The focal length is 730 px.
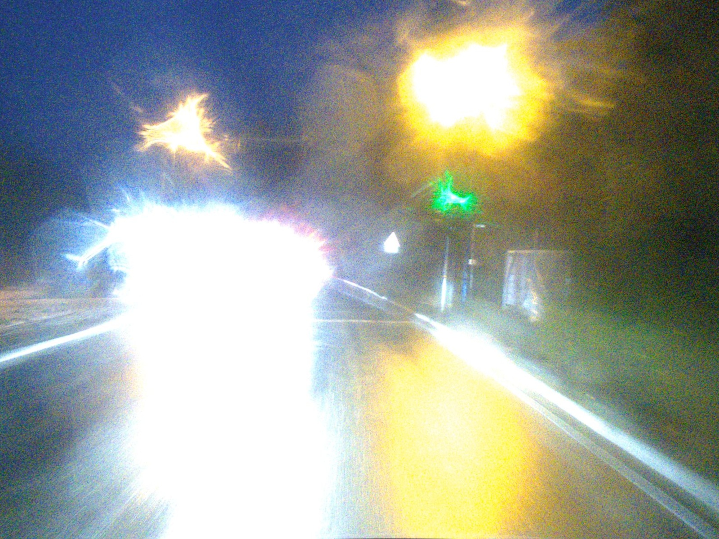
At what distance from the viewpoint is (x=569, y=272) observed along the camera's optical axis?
1244cm

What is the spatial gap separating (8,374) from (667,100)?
29.3 feet

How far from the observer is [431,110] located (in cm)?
4655

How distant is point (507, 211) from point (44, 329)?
69.9ft

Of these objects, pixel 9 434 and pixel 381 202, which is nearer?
pixel 9 434

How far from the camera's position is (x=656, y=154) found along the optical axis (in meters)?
7.07

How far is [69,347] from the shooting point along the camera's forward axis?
1339cm

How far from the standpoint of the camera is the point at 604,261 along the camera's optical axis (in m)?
11.6

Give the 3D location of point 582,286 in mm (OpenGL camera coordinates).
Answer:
(3622, -259, -11622)

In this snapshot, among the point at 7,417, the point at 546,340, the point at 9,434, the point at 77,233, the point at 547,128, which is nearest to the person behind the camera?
the point at 9,434

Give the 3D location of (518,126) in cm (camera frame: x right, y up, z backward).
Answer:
(802, 688, -3628)

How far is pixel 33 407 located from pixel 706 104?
7354 mm

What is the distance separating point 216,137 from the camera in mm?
26032

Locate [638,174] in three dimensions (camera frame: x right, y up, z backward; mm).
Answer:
(3484, 1135, -8902)

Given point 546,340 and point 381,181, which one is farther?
point 381,181

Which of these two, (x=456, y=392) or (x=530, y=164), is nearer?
(x=456, y=392)

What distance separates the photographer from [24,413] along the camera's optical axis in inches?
287

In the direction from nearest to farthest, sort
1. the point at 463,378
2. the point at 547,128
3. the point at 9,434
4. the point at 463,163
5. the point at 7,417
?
the point at 9,434 → the point at 7,417 → the point at 463,378 → the point at 547,128 → the point at 463,163

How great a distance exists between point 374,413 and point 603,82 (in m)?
6.55

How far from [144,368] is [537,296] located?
27.6 ft

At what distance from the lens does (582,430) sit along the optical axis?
677 centimetres

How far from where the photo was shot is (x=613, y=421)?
6846 millimetres

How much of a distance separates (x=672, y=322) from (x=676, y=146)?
213 cm
